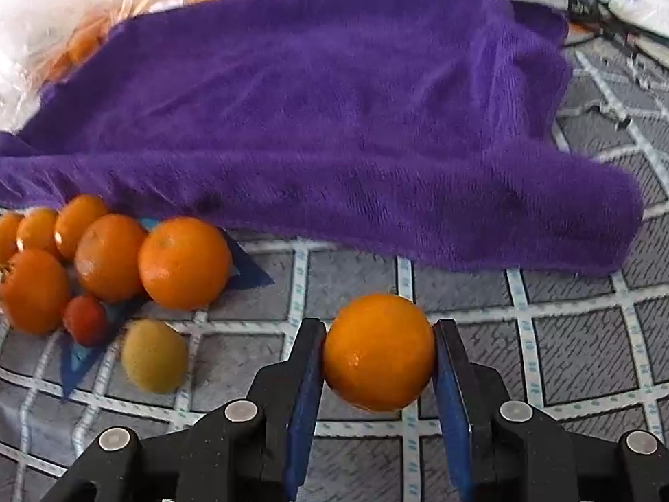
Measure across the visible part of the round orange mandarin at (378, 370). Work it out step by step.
True size ≈ 3.2 cm
Edge pixels: (378, 293), (378, 413)
Size in pixels = 413 - 293 = 120 px
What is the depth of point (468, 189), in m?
0.146
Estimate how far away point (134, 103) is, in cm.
27.3
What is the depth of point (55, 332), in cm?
15.8
